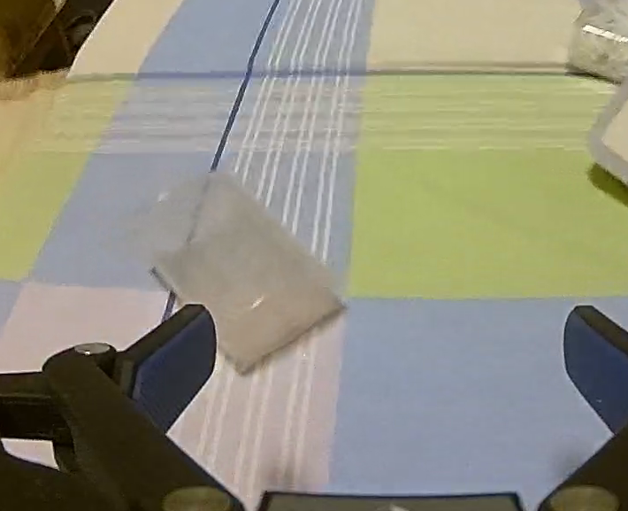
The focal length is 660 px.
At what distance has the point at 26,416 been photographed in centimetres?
9.4

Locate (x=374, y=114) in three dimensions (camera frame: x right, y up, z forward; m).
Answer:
(0.033, 0.076, 0.353)

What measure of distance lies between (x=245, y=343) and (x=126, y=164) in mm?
140

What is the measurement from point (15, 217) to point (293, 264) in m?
0.152

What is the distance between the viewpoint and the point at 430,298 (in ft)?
0.865

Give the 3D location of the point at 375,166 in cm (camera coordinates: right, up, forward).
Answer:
(3.0, 4.3, 32.3)

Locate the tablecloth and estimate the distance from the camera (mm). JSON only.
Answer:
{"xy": [454, 203], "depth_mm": 299}

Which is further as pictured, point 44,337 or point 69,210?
point 69,210

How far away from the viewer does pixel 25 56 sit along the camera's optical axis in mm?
1115

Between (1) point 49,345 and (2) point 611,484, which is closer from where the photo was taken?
(2) point 611,484

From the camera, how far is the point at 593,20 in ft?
1.139

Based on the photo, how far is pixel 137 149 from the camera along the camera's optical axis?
35.1 cm

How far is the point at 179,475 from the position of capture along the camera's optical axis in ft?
0.234

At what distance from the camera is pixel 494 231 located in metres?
0.284

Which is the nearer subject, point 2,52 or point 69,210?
point 69,210

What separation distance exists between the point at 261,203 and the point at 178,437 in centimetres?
12.5

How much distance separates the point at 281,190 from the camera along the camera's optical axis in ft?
1.044

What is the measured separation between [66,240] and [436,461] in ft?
0.650
